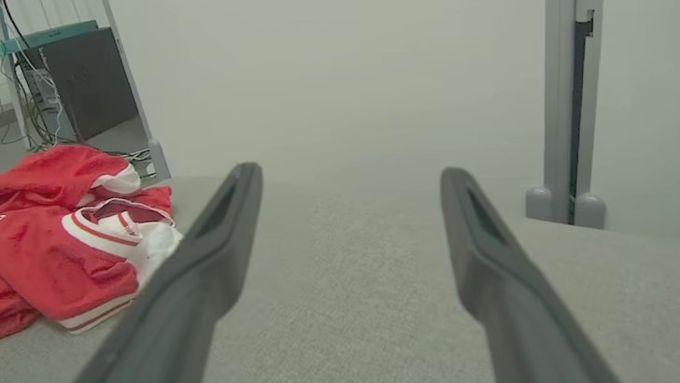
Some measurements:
Give the 3D distance separating the point at 651,59 and the point at 445,339.
(A) 14.4 centimetres
(B) 48.3 centimetres
(C) 7.8 centimetres
(D) 26.4 centimetres
Answer: (B) 48.3 centimetres
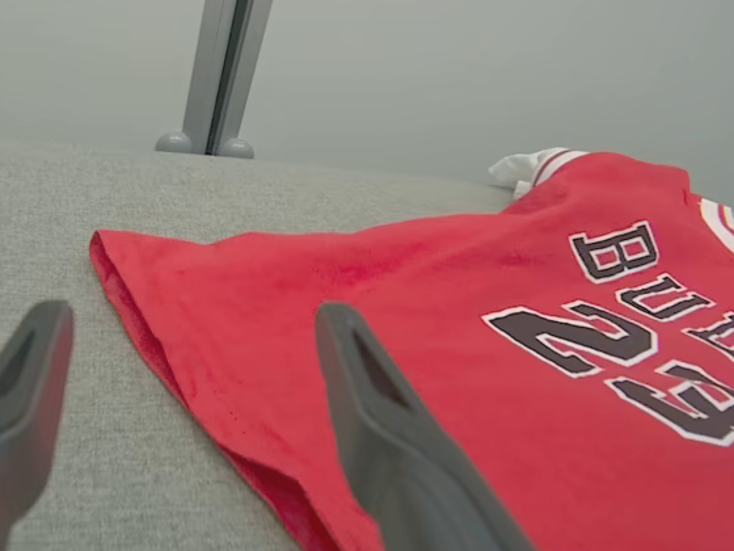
Give the 3D distance separating the point at 126,373 and the point at 528,19.
(A) 65.9 centimetres
(B) 172.5 centimetres
(C) 40.8 centimetres
(D) 106.6 centimetres
Answer: (A) 65.9 centimetres
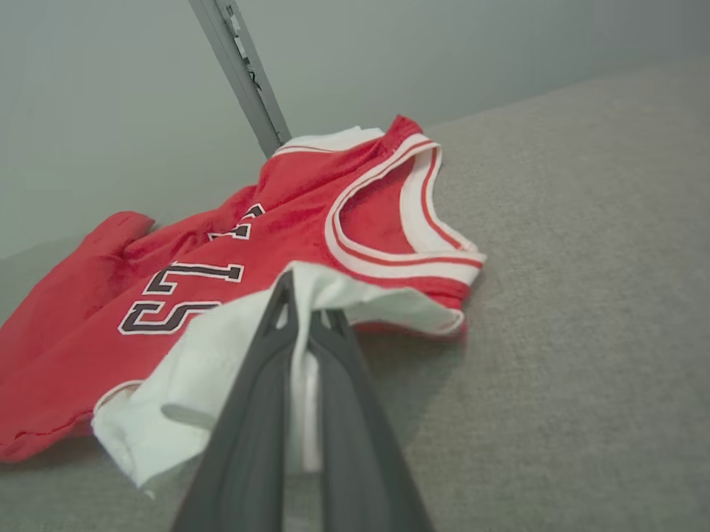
Give the 3D distance separating the point at 63,360 and the point at 517,452.
(A) 17.8 centimetres
(B) 38.3 centimetres
(C) 26.1 centimetres
(D) 12.1 centimetres
Answer: (C) 26.1 centimetres
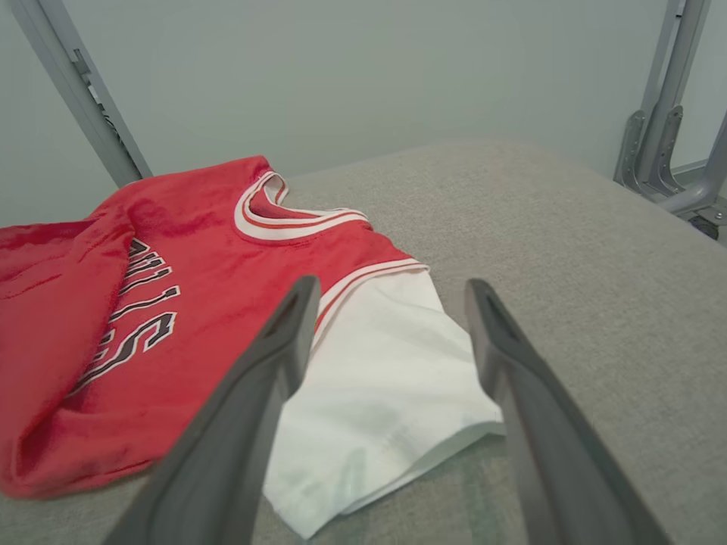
Give the 3D distance separating the point at 1,256 and the point at 18,398.
(A) 17.0 centimetres
(B) 8.7 centimetres
(C) 33.5 centimetres
(D) 4.4 centimetres
Answer: (A) 17.0 centimetres
